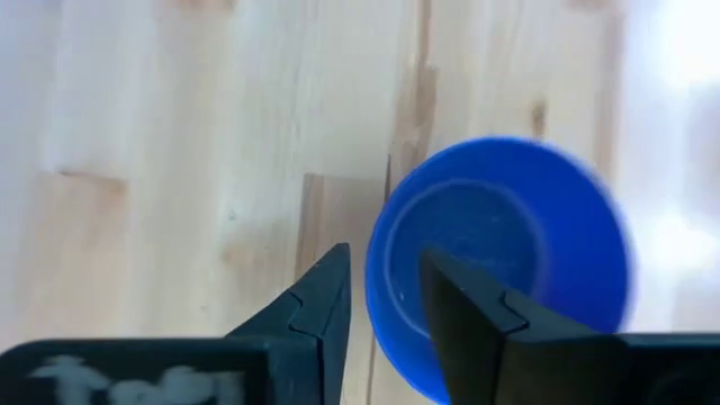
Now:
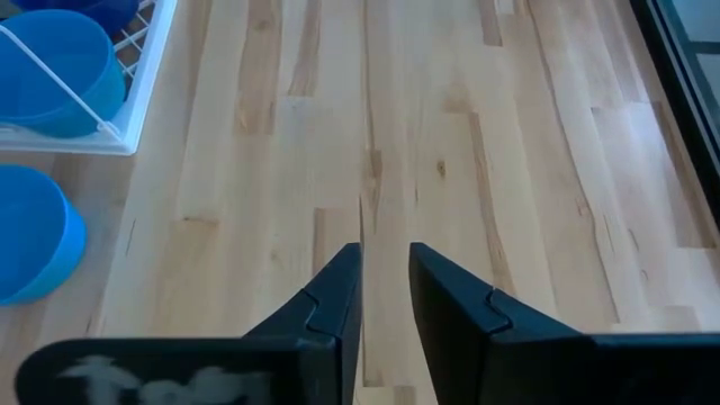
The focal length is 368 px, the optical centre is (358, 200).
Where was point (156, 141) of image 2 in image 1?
out of view
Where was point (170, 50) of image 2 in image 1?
out of view
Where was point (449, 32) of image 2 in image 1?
out of view
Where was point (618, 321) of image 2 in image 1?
out of view
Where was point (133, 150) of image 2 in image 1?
out of view
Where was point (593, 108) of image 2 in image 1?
out of view
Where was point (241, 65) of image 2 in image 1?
out of view
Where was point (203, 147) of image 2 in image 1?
[92, 24]
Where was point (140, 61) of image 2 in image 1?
out of view
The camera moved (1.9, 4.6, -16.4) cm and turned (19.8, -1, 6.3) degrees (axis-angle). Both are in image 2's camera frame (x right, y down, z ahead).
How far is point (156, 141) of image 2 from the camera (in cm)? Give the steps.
In image 1: out of view, so can't triangulate
Depth ≈ 36.6 cm
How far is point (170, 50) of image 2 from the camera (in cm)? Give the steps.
In image 1: out of view, so can't triangulate
Depth ≈ 40.8 cm
